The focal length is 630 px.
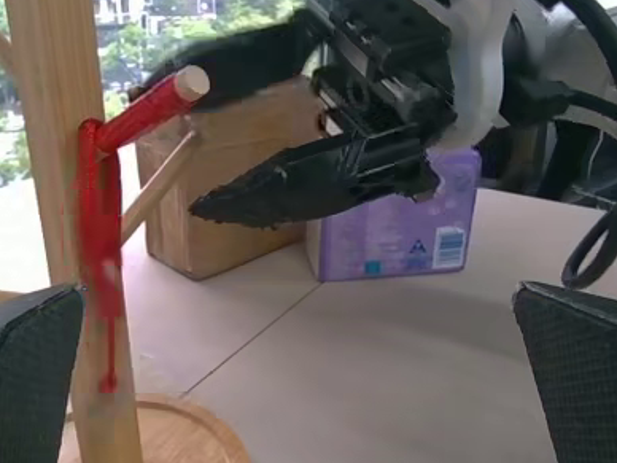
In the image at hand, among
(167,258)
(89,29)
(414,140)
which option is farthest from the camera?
(167,258)

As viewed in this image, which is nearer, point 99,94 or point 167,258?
point 99,94

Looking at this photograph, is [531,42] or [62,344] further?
[531,42]

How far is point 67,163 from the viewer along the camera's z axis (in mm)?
203

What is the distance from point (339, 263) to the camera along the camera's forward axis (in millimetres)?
494

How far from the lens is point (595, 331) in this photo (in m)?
0.082

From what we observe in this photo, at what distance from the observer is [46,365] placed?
81 millimetres

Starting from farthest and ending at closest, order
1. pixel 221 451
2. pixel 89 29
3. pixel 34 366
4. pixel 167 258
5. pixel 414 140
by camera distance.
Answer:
pixel 167 258 → pixel 221 451 → pixel 414 140 → pixel 89 29 → pixel 34 366

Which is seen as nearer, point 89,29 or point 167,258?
point 89,29

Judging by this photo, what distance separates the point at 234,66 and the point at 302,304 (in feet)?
0.796

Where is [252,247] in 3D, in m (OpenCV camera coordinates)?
(-0.048, 0.014, 0.527)

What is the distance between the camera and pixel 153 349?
409mm

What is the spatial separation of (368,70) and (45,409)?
0.194 m

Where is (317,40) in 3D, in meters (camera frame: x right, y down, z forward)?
(0.003, -0.080, 0.270)

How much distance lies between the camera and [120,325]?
9.63 inches

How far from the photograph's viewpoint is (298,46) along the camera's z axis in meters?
0.277

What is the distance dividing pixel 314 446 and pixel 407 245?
208 mm

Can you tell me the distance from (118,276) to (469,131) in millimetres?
144

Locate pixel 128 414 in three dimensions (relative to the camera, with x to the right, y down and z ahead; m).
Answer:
(-0.079, 0.081, 0.266)

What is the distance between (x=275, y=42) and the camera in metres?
0.273

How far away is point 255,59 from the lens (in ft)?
0.893

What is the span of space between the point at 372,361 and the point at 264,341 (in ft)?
0.242

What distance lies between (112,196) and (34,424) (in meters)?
0.150
